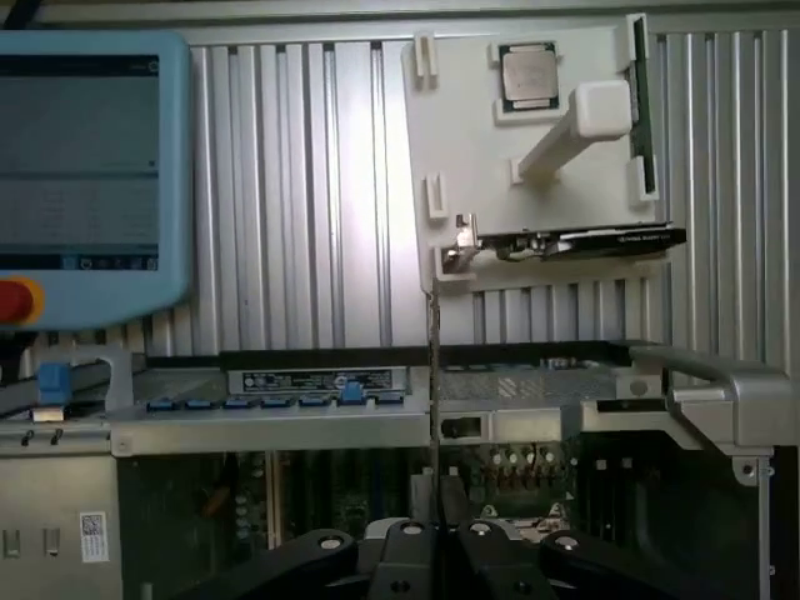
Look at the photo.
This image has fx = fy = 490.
What would you say the width of the processor chip is, in centimetres? Format: JSON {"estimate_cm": 4.3}
Camera distance of the processor chip, in centimetres? Format: JSON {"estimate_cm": 38.8}
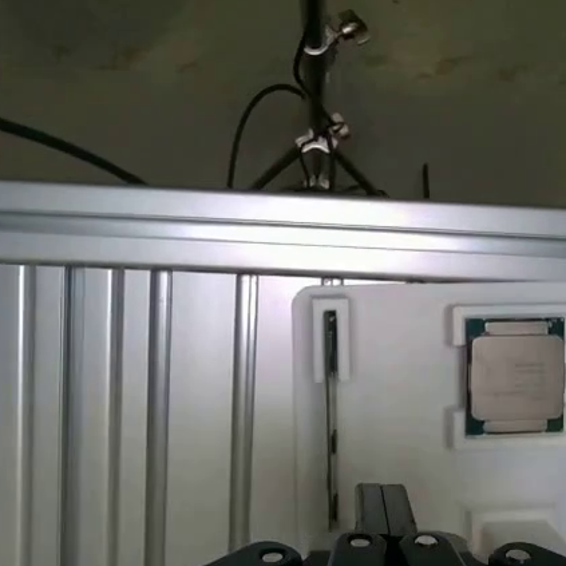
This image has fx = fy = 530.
What would you say the width of the silver processor chip is, in centimetres? Format: JSON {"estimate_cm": 4.2}
Camera distance of the silver processor chip, in centimetres? Format: JSON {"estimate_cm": 23.1}
